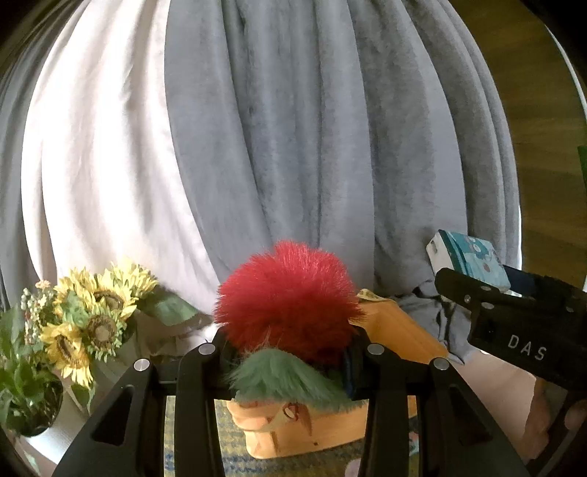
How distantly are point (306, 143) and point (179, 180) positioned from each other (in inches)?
9.82

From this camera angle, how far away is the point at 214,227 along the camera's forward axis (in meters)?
0.366

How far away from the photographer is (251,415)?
7.15 inches

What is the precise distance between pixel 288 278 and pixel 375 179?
15.93 inches

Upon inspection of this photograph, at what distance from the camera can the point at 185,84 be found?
285 millimetres

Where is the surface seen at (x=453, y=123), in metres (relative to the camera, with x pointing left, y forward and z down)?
(-0.303, 0.289, -0.236)

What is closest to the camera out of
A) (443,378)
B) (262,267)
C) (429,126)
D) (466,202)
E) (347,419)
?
(443,378)

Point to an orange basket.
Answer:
[312, 428]

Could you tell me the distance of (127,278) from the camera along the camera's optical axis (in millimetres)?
282

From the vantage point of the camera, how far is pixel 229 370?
0.072 meters

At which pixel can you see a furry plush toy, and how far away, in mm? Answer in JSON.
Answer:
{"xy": [288, 301], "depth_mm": 84}

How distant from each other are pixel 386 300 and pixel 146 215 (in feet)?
1.524

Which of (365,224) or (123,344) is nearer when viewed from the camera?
(123,344)

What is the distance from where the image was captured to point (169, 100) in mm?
310

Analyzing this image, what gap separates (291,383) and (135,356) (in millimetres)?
352

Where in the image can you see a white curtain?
(99, 147)

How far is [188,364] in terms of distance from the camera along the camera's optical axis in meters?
0.066

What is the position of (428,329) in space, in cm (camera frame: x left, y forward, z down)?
(-32.7, 44.2, 19.0)

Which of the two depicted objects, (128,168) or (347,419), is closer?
(347,419)

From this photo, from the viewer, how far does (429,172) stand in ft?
1.045
